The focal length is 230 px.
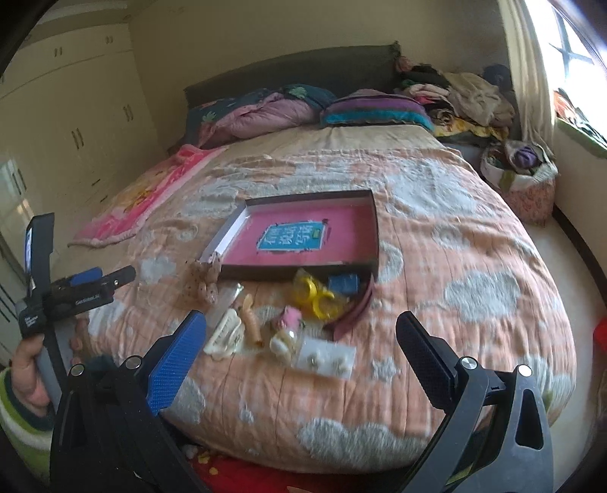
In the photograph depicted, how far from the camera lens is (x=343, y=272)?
32.0 centimetres

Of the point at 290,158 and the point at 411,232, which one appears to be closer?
the point at 411,232

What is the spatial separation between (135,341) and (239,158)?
0.820m

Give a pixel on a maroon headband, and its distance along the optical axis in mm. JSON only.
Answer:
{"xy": [353, 313], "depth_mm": 280}

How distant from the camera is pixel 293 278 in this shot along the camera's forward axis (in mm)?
353

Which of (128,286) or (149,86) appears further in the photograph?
(149,86)

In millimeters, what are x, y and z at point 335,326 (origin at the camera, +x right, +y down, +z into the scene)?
(41, 94, 271)

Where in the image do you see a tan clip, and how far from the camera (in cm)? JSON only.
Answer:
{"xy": [252, 317], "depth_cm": 31.7}

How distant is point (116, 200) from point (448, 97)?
7.546 feet

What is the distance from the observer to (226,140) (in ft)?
4.441

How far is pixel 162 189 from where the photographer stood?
856 millimetres

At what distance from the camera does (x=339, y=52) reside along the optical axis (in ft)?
4.980

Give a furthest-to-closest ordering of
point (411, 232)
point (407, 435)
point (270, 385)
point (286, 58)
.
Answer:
1. point (286, 58)
2. point (411, 232)
3. point (270, 385)
4. point (407, 435)

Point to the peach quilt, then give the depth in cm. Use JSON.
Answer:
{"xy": [455, 273], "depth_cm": 30.3}

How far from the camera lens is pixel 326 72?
1617 millimetres

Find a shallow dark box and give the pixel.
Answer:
(374, 231)

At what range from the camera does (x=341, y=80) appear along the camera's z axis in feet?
5.335

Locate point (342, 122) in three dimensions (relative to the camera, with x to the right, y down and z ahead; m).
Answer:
(0.222, -0.692, 1.129)

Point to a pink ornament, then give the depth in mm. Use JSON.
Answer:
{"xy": [290, 317], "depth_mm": 288}

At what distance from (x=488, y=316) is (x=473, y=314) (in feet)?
0.082

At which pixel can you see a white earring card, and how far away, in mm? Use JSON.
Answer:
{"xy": [326, 360], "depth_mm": 242}

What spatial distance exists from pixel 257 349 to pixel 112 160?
106.25 inches

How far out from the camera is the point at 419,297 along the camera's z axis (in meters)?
0.292
